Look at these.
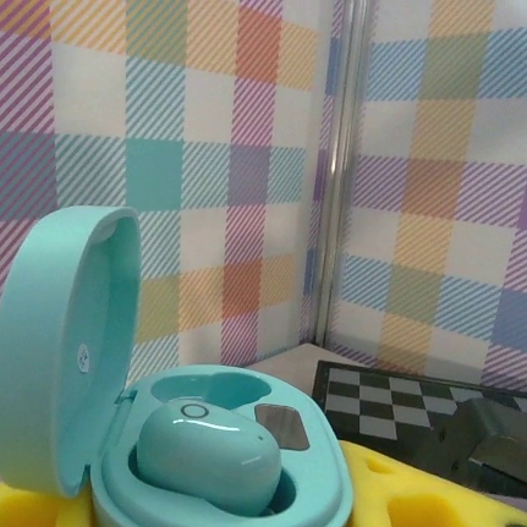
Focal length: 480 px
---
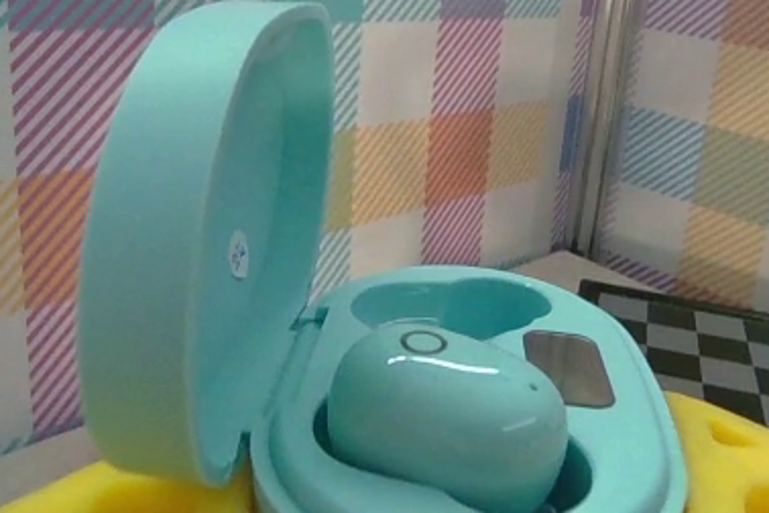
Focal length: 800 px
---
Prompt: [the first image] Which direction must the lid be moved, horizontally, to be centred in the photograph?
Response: right

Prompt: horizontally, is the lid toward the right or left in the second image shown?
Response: left

